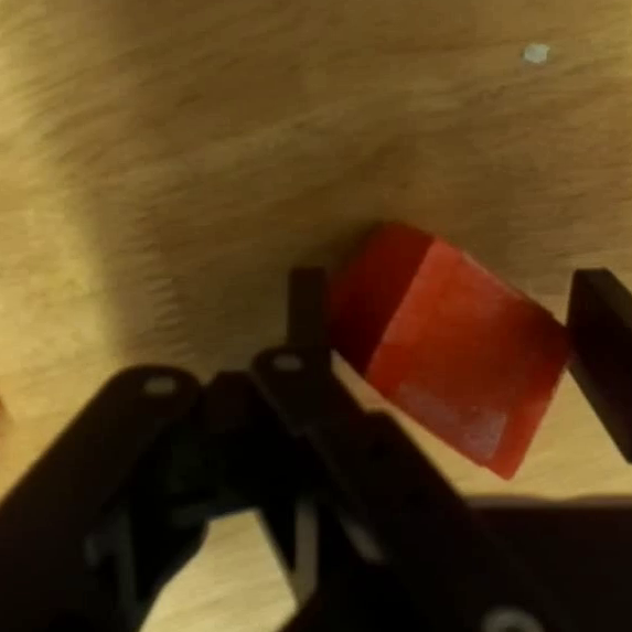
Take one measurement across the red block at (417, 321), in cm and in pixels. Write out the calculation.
True size ≈ 5.1 cm
Edges: (338, 267), (545, 410)
Size in the image = √((545 − 338)² + (410 − 267)²) = 252 px
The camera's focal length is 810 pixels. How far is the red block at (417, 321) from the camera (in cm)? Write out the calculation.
Depth = focal length × true size ÷ size in the image = 810 × 5.1 ÷ 252 = 16.4 cm
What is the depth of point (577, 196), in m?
0.18
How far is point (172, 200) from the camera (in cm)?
16.5
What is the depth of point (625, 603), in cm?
8.1
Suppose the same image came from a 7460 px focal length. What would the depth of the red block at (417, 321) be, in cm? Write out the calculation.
Depth = focal length × true size ÷ size in the image = 7460 × 5.1 ÷ 252 = 151.0 cm
